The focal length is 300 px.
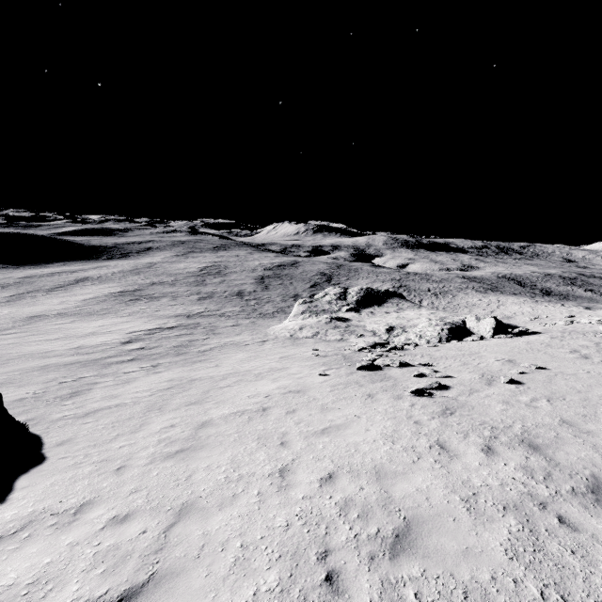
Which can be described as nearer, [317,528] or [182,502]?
[317,528]

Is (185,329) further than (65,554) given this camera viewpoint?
Yes

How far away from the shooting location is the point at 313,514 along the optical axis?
550 centimetres

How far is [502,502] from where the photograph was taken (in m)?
5.62

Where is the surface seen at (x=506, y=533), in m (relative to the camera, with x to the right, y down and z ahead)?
(3.35, 3.79, 4.90)

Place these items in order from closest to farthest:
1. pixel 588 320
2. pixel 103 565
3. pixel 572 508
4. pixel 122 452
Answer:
pixel 103 565 < pixel 572 508 < pixel 122 452 < pixel 588 320

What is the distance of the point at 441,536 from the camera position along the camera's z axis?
193 inches

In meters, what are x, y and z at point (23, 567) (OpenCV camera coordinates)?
(-4.36, 4.20, 4.74)

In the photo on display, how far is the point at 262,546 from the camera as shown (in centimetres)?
487

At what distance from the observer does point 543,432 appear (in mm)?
8180

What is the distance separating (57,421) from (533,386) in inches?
708

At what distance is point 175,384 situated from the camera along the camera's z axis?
15023mm

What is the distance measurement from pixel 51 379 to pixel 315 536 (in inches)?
716

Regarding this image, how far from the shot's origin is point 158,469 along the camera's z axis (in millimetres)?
7398

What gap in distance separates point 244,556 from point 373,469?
131 inches

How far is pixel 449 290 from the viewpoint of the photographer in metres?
71.9

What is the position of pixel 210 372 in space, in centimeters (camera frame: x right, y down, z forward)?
(-519, 406, 1722)

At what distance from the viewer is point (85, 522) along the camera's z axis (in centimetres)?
569

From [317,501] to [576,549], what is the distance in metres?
4.06

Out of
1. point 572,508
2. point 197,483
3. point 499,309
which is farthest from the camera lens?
point 499,309

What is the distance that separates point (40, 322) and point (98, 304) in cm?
1312

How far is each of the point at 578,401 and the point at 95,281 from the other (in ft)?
279

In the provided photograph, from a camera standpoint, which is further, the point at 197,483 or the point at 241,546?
the point at 197,483
